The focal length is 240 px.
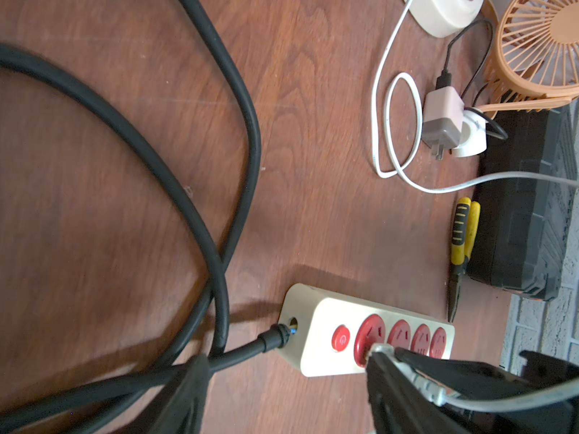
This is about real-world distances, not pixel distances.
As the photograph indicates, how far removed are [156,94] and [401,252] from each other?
0.23 meters

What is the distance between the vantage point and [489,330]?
1.611 ft

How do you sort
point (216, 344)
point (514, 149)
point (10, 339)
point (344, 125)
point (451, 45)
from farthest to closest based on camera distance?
1. point (514, 149)
2. point (451, 45)
3. point (344, 125)
4. point (216, 344)
5. point (10, 339)

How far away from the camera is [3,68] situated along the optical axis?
3.03 inches

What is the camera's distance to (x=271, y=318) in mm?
151

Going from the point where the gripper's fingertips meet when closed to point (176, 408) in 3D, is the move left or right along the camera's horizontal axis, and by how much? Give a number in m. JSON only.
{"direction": "left", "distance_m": 0.032}

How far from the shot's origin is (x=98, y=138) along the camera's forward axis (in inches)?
3.67

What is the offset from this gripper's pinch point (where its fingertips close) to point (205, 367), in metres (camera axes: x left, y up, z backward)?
(0.032, 0.000, 0.005)

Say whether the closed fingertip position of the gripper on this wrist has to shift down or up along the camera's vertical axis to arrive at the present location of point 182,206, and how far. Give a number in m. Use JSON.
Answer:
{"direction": "up", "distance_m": 0.057}

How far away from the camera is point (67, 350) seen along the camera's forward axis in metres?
0.09

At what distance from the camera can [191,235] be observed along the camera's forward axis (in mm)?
117

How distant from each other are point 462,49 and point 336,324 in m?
0.32

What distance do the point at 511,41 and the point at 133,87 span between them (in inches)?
14.83

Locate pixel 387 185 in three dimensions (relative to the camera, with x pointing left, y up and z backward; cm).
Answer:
(-8.6, 2.6, -21.5)

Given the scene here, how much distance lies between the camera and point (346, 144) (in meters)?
0.18

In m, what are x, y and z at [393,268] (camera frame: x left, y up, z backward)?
(-0.102, -0.048, -0.236)

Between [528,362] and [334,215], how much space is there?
0.16 m

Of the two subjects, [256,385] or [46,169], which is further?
[256,385]

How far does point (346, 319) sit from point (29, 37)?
182mm

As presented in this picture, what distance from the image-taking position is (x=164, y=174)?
0.10 metres

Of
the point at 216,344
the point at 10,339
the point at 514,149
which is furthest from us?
the point at 514,149

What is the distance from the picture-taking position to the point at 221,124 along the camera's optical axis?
0.12m

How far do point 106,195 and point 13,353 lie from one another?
5.9 cm

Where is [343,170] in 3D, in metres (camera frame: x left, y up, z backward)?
(-0.039, 0.032, -0.178)

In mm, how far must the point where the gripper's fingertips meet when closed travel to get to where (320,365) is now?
59

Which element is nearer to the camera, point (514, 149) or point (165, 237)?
point (165, 237)

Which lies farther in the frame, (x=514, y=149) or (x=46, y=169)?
(x=514, y=149)
